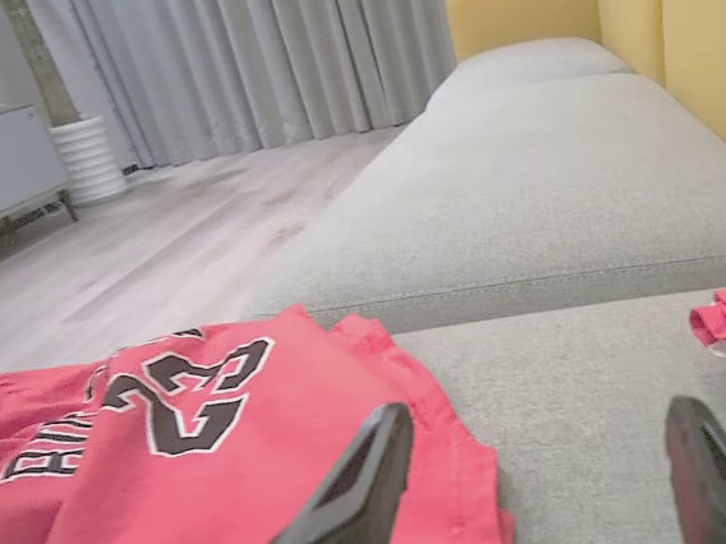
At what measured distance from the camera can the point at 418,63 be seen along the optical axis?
3.543 m

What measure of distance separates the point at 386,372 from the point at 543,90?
3.492 ft

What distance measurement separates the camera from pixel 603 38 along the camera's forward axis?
2267 mm

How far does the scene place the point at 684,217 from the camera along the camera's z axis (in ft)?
1.688

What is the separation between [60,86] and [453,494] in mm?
3510

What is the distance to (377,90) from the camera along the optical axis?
11.954 ft

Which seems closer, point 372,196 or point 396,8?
point 372,196

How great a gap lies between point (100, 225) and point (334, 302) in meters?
2.532

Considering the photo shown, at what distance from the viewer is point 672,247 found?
1.617 feet

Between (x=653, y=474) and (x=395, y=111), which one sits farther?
(x=395, y=111)

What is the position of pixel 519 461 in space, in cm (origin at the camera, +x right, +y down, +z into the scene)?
(5.9, 7.3, 23.3)

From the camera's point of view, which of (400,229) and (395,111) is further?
(395,111)

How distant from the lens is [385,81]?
361.9 centimetres

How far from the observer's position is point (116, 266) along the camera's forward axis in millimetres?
2263

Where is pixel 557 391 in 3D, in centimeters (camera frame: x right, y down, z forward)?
(8.7, 5.3, 27.3)

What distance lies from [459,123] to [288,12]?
2785 millimetres

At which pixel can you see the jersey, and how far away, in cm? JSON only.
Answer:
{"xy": [136, 471], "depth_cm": 29.5}

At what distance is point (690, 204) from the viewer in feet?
1.745
